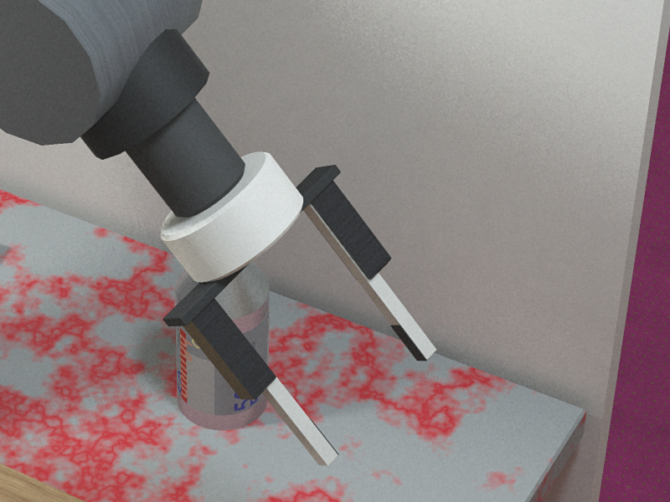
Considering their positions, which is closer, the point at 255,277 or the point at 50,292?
the point at 255,277

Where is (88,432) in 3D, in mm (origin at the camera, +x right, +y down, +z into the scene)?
(-170, 126, 1660)

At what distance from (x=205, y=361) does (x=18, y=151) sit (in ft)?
0.98

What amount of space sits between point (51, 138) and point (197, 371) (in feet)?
1.33

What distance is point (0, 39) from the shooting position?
1.23 meters

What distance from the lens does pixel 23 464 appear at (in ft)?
5.37

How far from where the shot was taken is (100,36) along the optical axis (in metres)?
1.22

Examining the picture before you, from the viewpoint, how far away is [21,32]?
1.22 meters

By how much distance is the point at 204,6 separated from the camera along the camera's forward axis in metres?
1.65

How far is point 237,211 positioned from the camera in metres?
1.28

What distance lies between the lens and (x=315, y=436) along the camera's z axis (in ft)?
4.36

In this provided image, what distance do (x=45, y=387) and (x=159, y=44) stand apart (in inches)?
19.41

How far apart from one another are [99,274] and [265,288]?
0.21 meters

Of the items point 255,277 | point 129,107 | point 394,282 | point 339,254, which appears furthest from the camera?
point 394,282

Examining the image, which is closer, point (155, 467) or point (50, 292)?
point (155, 467)

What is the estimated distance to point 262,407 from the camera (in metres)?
1.68

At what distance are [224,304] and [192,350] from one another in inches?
1.95

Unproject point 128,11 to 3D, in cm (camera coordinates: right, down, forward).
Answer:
(-10.6, -12.3, 123.3)

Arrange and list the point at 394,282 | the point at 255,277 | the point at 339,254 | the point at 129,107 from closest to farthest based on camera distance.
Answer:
the point at 129,107, the point at 339,254, the point at 255,277, the point at 394,282

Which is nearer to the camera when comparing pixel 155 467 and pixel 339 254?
pixel 339 254

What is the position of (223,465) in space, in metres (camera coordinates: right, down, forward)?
(-0.076, 0.147, 1.641)

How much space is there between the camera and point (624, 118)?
1532 mm

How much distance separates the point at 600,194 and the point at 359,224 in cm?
28.3
